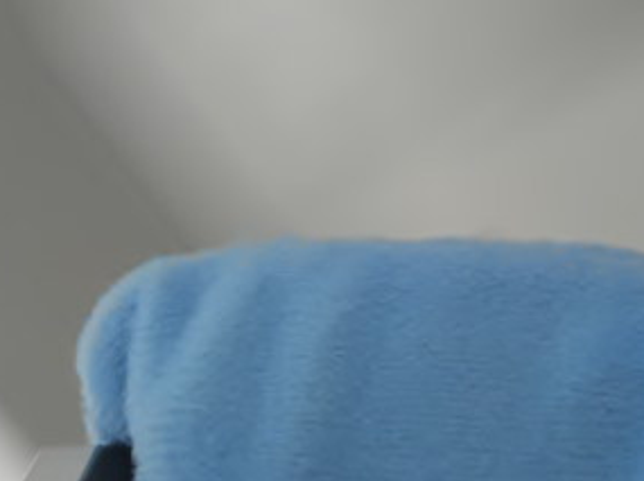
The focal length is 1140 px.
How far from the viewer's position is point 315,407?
3.67 inches

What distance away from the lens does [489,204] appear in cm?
32.3

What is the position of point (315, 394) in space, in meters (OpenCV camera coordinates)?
(0.000, 0.012, 0.094)

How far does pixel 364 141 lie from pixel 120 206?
69 millimetres

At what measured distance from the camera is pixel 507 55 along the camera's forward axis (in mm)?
308

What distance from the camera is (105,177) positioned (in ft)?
1.00

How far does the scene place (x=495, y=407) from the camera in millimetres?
92

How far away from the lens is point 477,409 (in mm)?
92

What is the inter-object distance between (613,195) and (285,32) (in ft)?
0.34

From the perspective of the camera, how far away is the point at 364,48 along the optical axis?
312 mm

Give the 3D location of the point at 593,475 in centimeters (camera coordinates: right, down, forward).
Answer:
(2.1, 1.8, 8.9)

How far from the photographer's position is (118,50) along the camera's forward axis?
0.32m

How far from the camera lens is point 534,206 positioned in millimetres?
322

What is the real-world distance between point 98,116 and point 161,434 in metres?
0.23

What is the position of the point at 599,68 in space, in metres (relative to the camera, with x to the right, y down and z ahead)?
(0.076, -0.047, 0.306)
